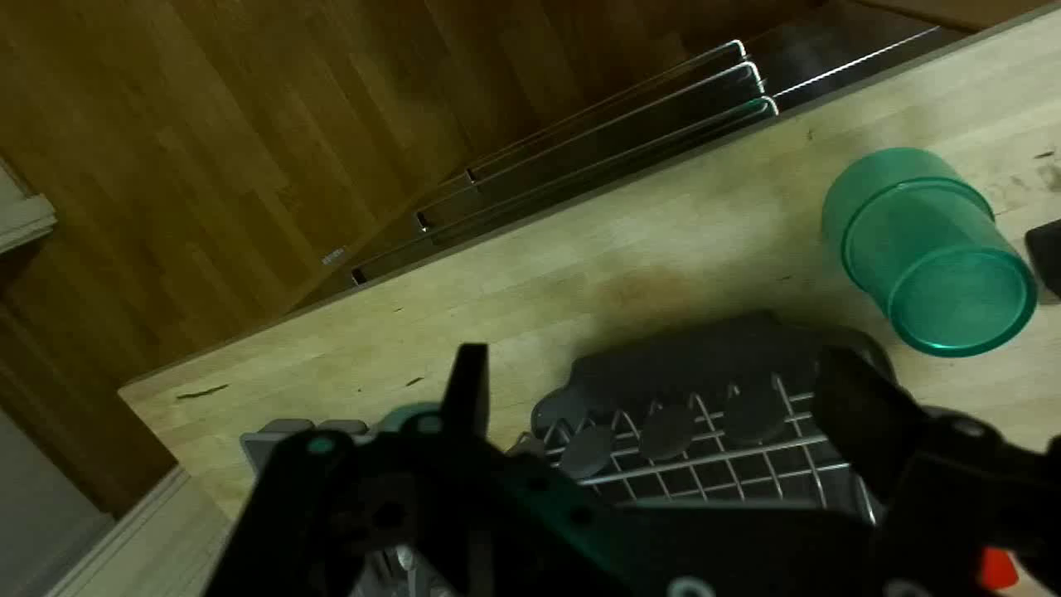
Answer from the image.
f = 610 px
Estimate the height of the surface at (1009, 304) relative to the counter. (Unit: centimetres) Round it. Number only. 14
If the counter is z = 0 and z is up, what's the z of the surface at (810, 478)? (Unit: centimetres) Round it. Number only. 6
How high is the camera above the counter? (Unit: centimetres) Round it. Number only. 45
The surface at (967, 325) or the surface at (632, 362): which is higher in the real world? surface at (967, 325)
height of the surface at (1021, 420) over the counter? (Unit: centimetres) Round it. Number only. 0
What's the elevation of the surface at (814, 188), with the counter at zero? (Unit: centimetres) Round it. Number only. 0
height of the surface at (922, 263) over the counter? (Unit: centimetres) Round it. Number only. 12
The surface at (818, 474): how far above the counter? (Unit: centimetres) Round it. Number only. 6
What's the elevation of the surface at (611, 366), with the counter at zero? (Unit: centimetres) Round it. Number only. 2
